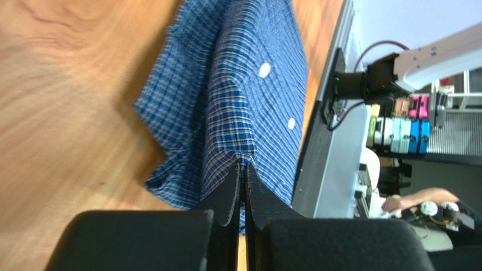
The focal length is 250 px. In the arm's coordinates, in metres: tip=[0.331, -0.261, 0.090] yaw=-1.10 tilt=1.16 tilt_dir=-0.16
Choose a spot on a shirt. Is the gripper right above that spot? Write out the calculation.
Shirt: pixel (220, 104)
Spot straight below the gripper: (207, 163)
Gap right in the picture ≈ 0.011 m
Gap up in the picture ≈ 0.042 m
Picture right, in the arm's axes = (cos(yaw), sin(yaw)) = (cos(-1.10), sin(-1.10)) = (0.454, -0.891)
Picture up, in the arm's axes = (-sin(yaw), cos(yaw)) = (0.891, 0.454)
Move = gap right · picture right + gap up · picture up = 0.011 · (0.454, -0.891) + 0.042 · (0.891, 0.454) = (0.042, 0.009) m
Goal = tip + move = (0.331, -0.261) + (0.042, 0.009) = (0.373, -0.252) m
Distance to move = √(0.042² + 0.009²) = 0.043 m
Lined up (within 0.02 m)? 0.043 ≥ 0.02, so no
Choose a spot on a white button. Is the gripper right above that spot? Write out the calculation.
White button: pixel (265, 69)
Spot straight below the gripper: (207, 163)
Gap right in the picture ≈ 0.093 m
Gap up in the picture ≈ 0.084 m
Picture right, in the arm's axes = (cos(yaw), sin(yaw)) = (cos(-1.10), sin(-1.10)) = (0.454, -0.891)
Picture up, in the arm's axes = (-sin(yaw), cos(yaw)) = (0.891, 0.454)
Move = gap right · picture right + gap up · picture up = 0.093 · (0.454, -0.891) + 0.084 · (0.891, 0.454) = (0.117, -0.045) m
Goal = tip + move = (0.331, -0.261) + (0.117, -0.045) = (0.448, -0.306) m
Distance to move = √(0.117² + (-0.045)²) = 0.125 m
Lined up (within 0.02 m)? 0.125 ≥ 0.02, so no
